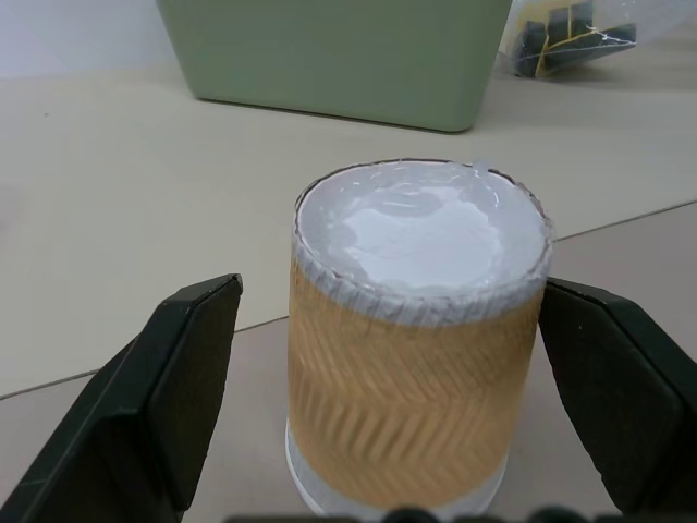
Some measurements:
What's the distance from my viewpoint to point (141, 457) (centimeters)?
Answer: 6.0
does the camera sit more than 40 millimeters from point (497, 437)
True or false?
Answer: True.
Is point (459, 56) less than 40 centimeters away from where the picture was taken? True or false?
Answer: True.
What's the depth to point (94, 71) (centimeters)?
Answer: 45.5
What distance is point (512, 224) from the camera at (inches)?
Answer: 3.5
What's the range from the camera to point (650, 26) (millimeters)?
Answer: 401
